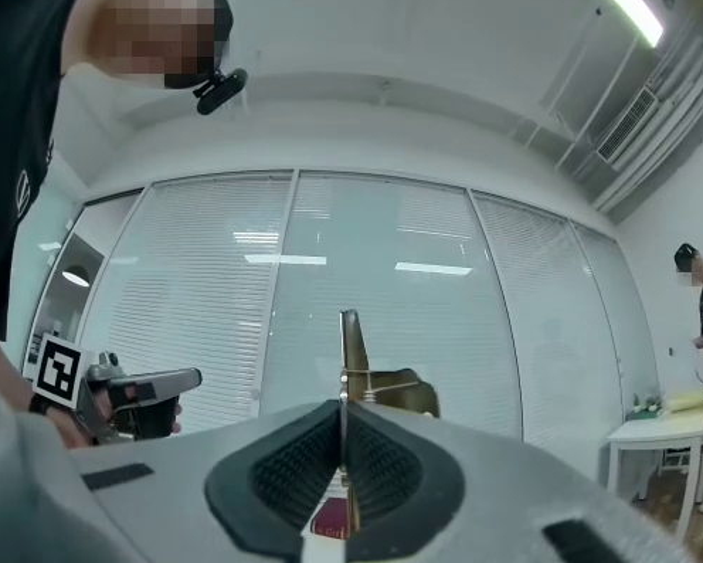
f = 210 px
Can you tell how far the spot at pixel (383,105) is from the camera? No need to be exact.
1.95 m
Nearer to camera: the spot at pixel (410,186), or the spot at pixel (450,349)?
the spot at pixel (450,349)
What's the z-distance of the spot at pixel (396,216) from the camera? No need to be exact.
1.18 m
